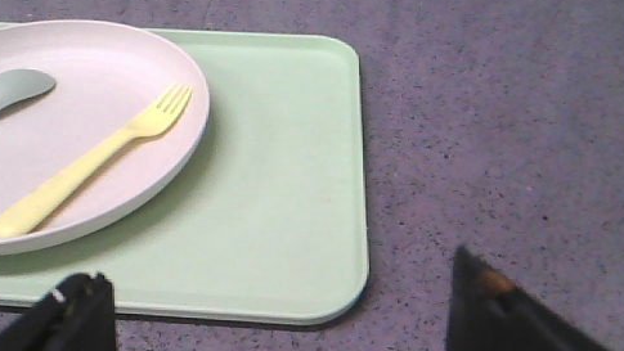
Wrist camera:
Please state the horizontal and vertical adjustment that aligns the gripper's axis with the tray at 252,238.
Left 11mm / down 103mm.
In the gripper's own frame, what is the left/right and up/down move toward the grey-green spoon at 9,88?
Left 182mm / down 50mm.
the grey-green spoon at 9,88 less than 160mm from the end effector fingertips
Nope.
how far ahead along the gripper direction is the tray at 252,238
212mm.
